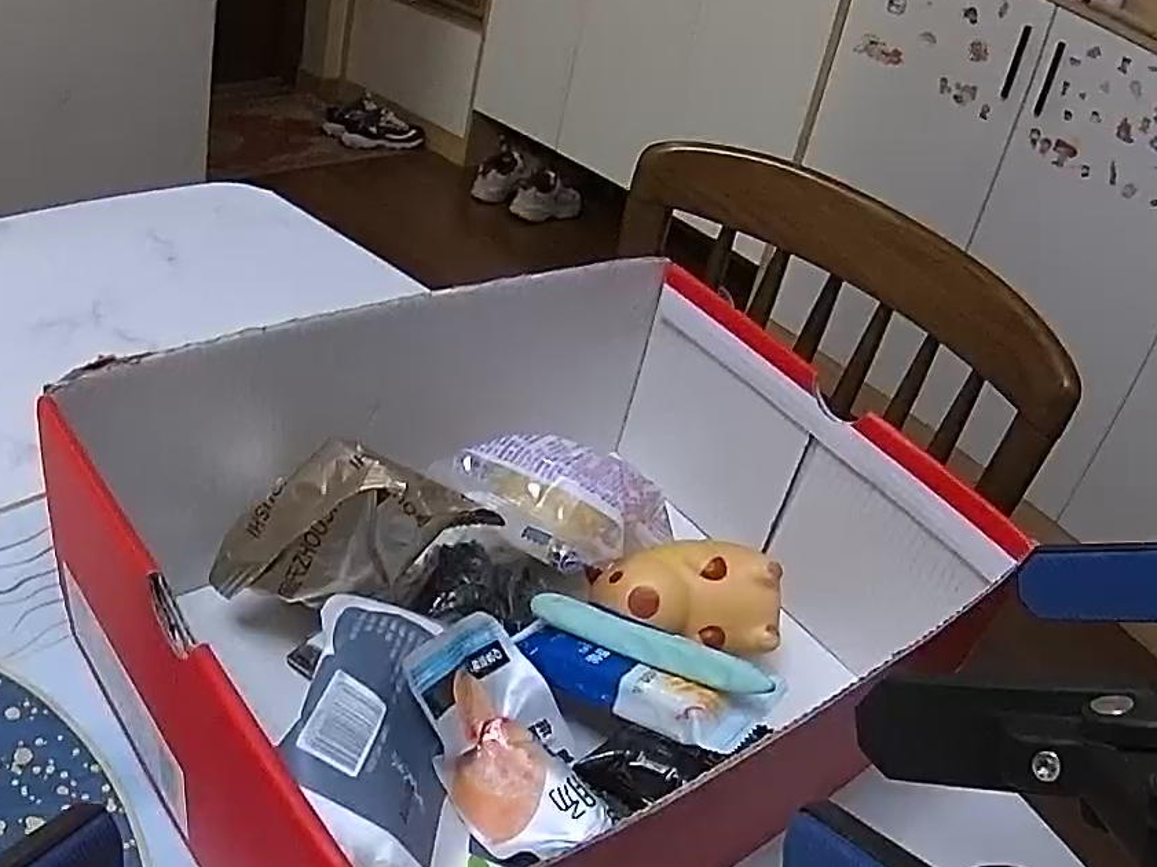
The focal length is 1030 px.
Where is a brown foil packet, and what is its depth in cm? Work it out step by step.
Position in the image: (345, 522)
Endpoints: (300, 465), (383, 595)
Span in the image = √((383 - 300)² + (595 - 465)²) = 154 px
Actual span ≈ 5.3 cm
Distance = focal length × actual span / span in the image = 1030 × 5.3 / 154 = 35.4 cm
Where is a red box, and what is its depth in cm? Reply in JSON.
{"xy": [629, 359], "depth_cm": 46.8}
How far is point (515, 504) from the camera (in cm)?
39.0
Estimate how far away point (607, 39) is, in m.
2.168
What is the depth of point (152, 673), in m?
0.277
